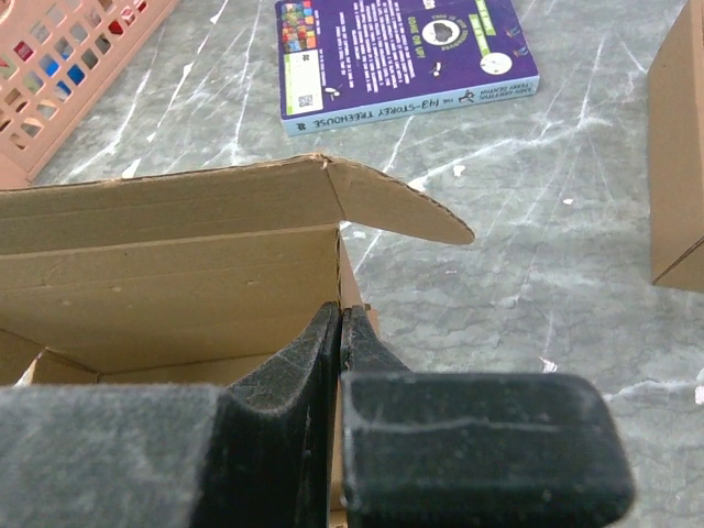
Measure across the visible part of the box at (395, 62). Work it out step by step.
Real size: about 19.8 cm
Edges: (280, 68), (531, 57)
Size in the image = sqrt((531 - 280)^2 + (68 - 57)^2) = 251 px
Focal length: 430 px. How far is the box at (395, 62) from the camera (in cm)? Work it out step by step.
Depth = focal length * real size / size in the image = 430 * 19.8 / 251 = 33.9 cm
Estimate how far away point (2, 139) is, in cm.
33.4
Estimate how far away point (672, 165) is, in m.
0.25
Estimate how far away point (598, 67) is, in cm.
33.9
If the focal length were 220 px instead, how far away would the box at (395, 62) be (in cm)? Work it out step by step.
Depth = focal length * real size / size in the image = 220 * 19.8 / 251 = 17.4 cm
